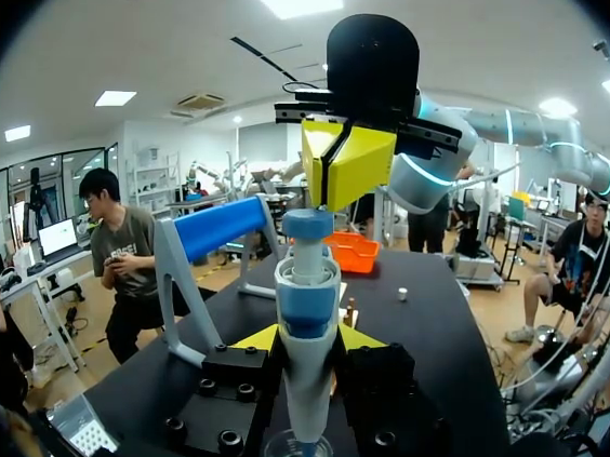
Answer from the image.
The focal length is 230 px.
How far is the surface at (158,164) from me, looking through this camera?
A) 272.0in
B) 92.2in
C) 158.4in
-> C
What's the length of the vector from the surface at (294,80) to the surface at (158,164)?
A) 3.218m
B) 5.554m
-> A
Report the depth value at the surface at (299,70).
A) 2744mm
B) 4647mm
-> A
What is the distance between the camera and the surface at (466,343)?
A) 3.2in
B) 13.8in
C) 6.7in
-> B
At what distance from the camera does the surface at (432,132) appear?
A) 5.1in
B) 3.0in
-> A
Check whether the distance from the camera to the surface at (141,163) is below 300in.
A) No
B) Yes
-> B
